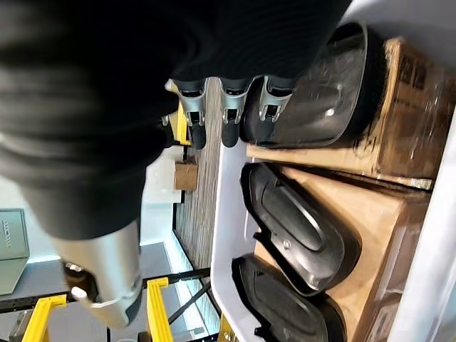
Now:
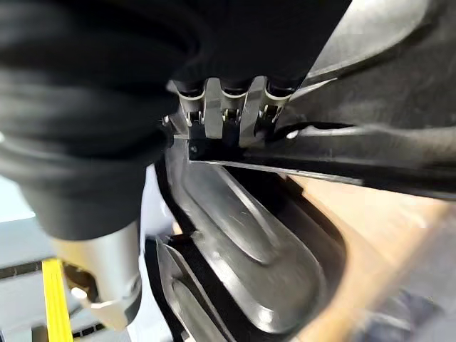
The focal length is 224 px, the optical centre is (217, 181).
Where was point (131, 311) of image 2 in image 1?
on the gripper
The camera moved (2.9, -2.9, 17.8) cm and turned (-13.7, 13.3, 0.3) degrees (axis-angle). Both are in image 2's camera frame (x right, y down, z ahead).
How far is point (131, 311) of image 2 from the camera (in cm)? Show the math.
Same point in image 1: it moves with the camera, so can't triangulate
Depth ≈ 8.7 cm
